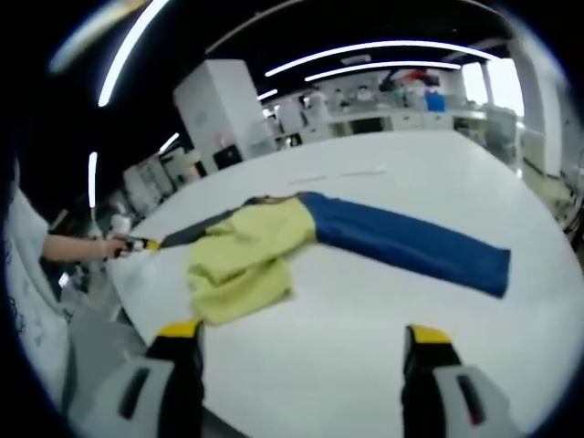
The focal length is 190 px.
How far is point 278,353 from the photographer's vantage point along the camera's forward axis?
180 mm

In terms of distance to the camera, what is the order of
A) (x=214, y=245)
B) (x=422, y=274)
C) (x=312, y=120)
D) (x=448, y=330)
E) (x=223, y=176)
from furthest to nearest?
(x=312, y=120), (x=223, y=176), (x=214, y=245), (x=422, y=274), (x=448, y=330)

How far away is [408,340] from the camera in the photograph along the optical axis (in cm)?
8.1

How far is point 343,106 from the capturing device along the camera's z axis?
3.955 m

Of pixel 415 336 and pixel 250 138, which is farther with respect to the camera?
pixel 250 138

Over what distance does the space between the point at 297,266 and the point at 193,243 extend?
0.353 meters

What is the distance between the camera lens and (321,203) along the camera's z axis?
1.309 feet

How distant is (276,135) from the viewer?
2.498 metres

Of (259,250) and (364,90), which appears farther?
(364,90)

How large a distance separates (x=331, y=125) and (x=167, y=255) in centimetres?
242.8

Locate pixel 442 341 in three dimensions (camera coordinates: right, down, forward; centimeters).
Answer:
(7.4, 5.6, 6.7)

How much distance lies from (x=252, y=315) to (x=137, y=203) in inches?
238.87

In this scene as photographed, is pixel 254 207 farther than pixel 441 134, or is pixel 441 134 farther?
pixel 441 134

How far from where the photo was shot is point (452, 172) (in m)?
0.361

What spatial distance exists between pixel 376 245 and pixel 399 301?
97 millimetres

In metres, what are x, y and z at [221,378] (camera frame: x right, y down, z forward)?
(-0.095, 0.174, 0.168)

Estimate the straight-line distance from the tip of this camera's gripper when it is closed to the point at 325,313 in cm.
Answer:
8.3

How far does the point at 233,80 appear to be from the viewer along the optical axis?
2.312m

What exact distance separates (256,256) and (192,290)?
150mm

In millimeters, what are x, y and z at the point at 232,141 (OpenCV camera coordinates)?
(-1064, -1456, 2610)

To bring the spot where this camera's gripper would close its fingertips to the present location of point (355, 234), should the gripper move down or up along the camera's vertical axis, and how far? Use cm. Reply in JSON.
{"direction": "up", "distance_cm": 5.6}

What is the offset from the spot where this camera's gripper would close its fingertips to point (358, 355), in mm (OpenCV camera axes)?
(44, 61, 24)

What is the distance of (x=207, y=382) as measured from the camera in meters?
0.165

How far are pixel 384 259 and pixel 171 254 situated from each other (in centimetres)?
55.8

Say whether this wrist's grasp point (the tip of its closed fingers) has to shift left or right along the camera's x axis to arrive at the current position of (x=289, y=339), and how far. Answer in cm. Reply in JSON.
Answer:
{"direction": "left", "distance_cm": 2.3}

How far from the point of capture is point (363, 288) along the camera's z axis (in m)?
0.207

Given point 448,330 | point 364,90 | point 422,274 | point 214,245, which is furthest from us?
point 364,90
